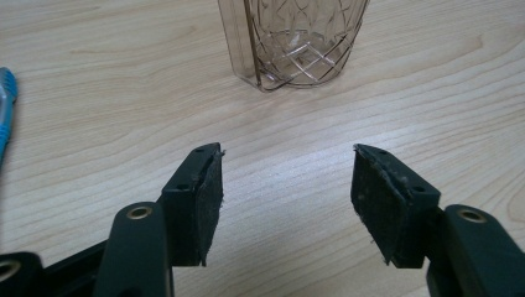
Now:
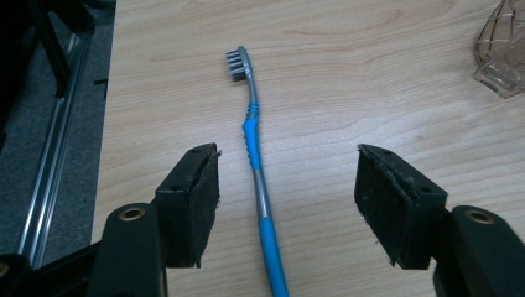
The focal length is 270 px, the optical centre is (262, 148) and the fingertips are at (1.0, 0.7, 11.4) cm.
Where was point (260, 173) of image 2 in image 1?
out of view
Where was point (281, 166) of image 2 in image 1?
[27, 194]
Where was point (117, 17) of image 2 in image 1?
out of view
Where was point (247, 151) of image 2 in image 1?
out of view
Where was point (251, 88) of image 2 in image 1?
[2, 111]
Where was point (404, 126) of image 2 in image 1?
[178, 132]
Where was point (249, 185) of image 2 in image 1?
out of view
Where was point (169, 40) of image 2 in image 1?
out of view
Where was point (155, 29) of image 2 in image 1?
out of view
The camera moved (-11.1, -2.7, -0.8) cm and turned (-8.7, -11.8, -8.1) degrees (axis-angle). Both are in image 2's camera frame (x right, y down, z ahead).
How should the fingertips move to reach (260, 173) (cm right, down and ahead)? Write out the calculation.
Same point in image 1: out of view, so can't triangulate
Depth ≈ 16.9 cm
Right of the camera = (x - centre x) · depth / focal length = (260 - 262) · 16.9 / 270 = -0.1 cm
Down from the camera = (y - centre y) · depth / focal length = (173 - 148) · 16.9 / 270 = 1.6 cm
From the fingertips = (right, down, depth) - fingertips = (-0.1, 1.6, 16.9) - (1.0, 0.7, 11.4) = (-1.1, 0.9, 5.5) cm
If I closed now, would that point be between the fingertips? no
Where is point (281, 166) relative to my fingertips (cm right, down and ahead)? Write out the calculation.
Same point in image 1: (27, 194)
Lens distortion: small
Without the rotation = (27, 194) rotated by (8.7, 11.8, 8.1) degrees = (111, 124)
Shift in x = 111 - 281 = -170 px
Pixels from centre = 111 - 262 = -151 px
Depth = (focal length · move right - pixels from centre · move ahead) / shift = (270 · (-11.1) - (-151) · (-0.8)) / (-170) = (-2997 - 120.8) / (-170) = -3117.8 / (-170) = 18.3 cm
Right of the camera = (x - centre x) · depth / focal length = (281 - 262) · 18.3 / 270 = 1.3 cm
Down from the camera = (y - centre y) · depth / focal length = (166 - 148) · 18.3 / 270 = 1.2 cm
From the fingertips = (right, down, depth) - fingertips = (1.3, 1.2, 18.3) - (1.0, 0.7, 11.4) = (0.3, 0.5, 6.9) cm
If I closed now, would that point be between the fingertips? no
